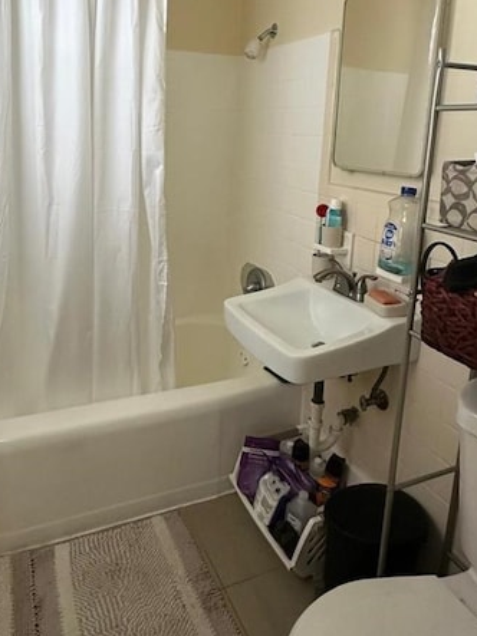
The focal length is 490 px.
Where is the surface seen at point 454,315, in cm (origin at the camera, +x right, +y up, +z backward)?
(42, 2, -103)

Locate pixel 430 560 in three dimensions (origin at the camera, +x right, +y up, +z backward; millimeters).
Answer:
(533, -651, -1605)

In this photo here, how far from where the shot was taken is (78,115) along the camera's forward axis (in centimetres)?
144

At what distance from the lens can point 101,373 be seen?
1.79 m

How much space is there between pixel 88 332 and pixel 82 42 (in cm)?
97

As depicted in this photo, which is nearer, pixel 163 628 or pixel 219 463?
pixel 163 628

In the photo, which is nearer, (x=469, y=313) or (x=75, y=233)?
(x=469, y=313)

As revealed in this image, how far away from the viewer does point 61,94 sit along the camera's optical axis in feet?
4.67

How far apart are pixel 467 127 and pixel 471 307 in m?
0.55

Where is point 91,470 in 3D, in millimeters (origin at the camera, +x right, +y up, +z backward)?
(-482, -460, -1692)

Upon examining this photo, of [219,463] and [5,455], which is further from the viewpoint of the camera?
[219,463]

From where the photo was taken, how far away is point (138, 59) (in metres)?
1.45

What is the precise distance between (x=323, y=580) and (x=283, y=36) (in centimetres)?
195

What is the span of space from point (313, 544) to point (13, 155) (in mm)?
1482

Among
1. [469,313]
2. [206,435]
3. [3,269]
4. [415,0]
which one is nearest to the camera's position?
[469,313]

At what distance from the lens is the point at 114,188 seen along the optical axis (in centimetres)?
157

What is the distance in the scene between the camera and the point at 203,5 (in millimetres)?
2077

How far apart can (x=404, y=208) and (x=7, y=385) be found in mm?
1403

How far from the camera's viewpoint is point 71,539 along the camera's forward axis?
1738mm

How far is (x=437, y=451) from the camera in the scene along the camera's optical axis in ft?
5.08

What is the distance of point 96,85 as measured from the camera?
1447 millimetres

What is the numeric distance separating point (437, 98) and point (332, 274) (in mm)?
717

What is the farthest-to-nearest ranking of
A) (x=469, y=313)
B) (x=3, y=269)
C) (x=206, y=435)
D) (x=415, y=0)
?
(x=206, y=435) > (x=3, y=269) > (x=415, y=0) > (x=469, y=313)
